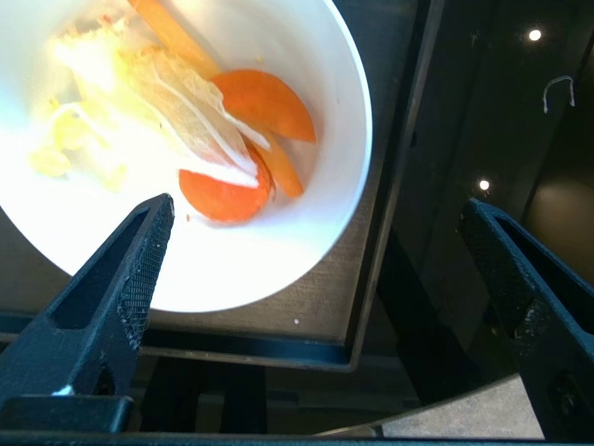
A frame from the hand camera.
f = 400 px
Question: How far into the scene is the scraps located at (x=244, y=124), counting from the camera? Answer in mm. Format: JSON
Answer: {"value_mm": 149}

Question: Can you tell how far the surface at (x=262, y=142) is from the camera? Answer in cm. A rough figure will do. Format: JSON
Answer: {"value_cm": 15}

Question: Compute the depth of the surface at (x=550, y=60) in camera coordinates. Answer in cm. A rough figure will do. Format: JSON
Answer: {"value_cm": 15}

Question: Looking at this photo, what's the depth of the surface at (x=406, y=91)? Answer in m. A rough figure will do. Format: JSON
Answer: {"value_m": 0.15}

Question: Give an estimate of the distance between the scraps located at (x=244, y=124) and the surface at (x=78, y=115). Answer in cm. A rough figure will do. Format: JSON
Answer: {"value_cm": 6}

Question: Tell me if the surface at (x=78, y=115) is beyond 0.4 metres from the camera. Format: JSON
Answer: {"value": false}

